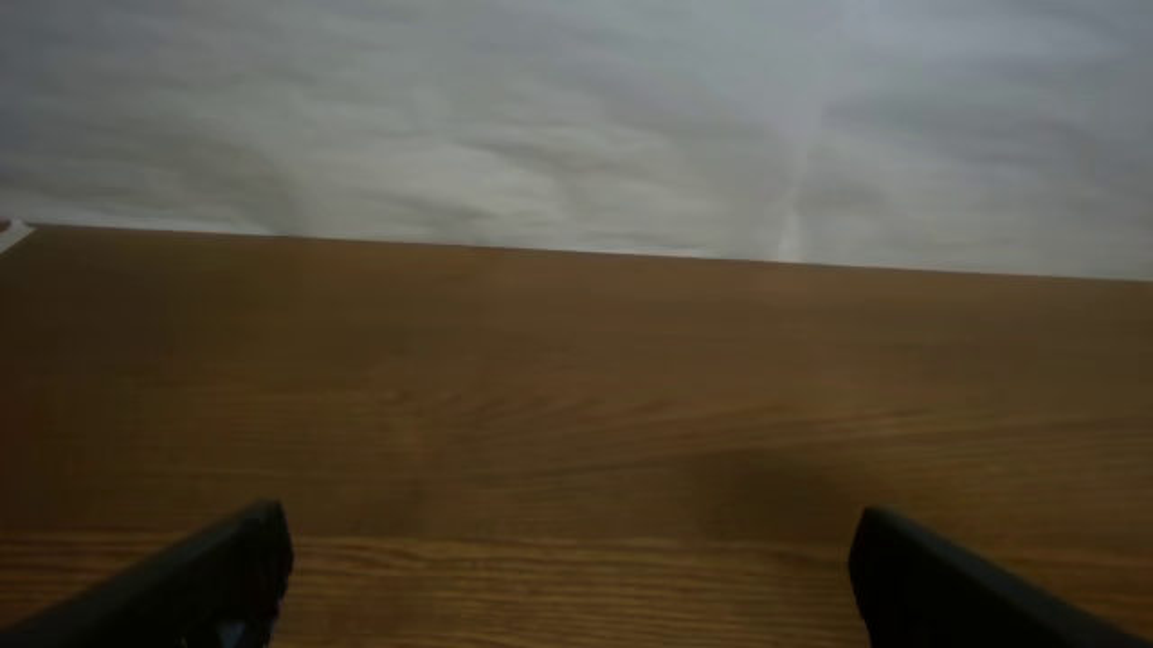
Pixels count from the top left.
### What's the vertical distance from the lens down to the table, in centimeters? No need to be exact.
25

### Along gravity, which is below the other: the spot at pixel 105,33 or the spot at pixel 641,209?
spot at pixel 641,209

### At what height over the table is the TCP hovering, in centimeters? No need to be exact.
17

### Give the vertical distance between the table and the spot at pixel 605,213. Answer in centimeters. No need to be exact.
5

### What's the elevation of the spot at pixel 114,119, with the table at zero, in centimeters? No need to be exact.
12

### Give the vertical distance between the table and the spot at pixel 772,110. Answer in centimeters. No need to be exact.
16

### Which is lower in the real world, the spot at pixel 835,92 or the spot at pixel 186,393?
spot at pixel 186,393

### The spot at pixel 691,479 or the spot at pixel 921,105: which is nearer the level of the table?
spot at pixel 691,479

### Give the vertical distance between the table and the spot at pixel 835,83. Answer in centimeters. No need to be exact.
19

